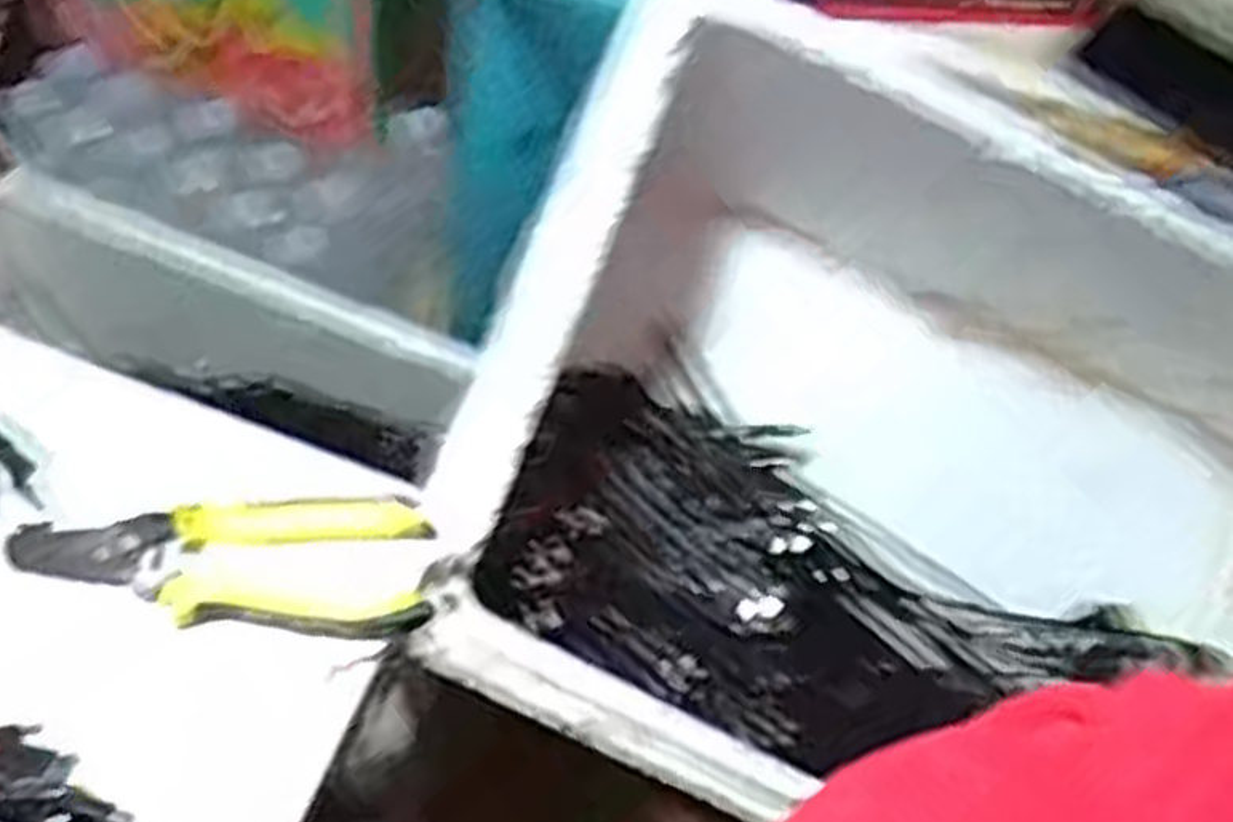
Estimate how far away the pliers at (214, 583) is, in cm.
48.2
